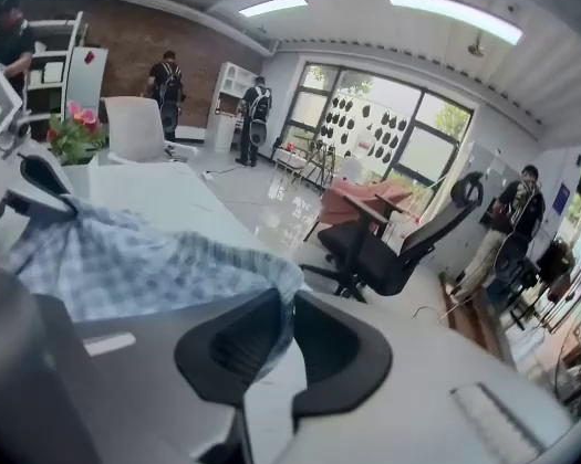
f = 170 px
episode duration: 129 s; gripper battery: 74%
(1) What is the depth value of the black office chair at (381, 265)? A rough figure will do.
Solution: 3 feet
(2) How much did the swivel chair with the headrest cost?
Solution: Can't tell from the photo.
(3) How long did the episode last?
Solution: The episode lasted 129 s.
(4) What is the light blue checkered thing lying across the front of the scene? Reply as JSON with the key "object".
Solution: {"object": "cloth"}
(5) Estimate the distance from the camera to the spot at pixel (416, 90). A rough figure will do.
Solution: 6 feet
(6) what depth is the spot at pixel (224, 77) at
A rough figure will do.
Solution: 8 feet
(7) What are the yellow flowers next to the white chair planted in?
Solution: The flowers are pink, not yellow.
